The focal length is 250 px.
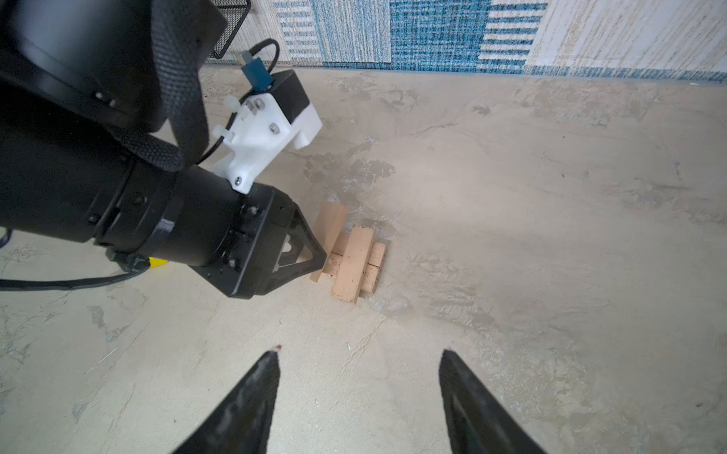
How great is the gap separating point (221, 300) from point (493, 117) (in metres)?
0.410

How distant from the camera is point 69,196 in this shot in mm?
103

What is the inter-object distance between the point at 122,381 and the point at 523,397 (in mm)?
397

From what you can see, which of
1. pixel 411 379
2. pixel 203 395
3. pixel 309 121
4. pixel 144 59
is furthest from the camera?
pixel 203 395

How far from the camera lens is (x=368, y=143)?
0.367 metres

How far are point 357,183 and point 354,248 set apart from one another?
10.3 cm

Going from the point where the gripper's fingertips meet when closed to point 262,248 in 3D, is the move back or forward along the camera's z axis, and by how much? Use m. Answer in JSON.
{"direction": "forward", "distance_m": 0.060}

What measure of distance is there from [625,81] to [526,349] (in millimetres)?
369

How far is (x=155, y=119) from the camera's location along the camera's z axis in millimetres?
112

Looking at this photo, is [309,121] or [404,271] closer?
[309,121]

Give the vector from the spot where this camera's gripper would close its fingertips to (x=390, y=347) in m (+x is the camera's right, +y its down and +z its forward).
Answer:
(0.032, 0.063, 0.154)

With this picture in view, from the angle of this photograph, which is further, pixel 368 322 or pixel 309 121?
pixel 368 322

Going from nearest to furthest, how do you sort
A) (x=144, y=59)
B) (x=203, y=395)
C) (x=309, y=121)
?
(x=144, y=59)
(x=309, y=121)
(x=203, y=395)

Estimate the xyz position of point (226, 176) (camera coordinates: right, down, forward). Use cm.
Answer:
(-9.0, -3.0, 17.5)

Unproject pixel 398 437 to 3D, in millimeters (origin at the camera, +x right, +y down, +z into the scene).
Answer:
(34, 171, 218)

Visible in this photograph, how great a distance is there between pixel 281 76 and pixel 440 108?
26.1 centimetres

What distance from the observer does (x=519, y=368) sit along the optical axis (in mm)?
226

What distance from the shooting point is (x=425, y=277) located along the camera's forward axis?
0.896 ft

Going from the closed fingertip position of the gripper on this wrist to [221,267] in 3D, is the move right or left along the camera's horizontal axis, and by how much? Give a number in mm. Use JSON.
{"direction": "left", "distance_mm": 83}

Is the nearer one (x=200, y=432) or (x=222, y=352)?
(x=200, y=432)

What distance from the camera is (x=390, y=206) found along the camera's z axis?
316mm

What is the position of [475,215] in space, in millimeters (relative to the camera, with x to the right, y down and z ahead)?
(133, -8, 294)

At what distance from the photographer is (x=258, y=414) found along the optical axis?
77mm

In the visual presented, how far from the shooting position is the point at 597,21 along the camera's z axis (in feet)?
1.089

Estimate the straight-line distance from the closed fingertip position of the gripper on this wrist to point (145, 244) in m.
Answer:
0.121

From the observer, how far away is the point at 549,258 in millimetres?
262

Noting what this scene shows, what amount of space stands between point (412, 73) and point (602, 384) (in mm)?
424
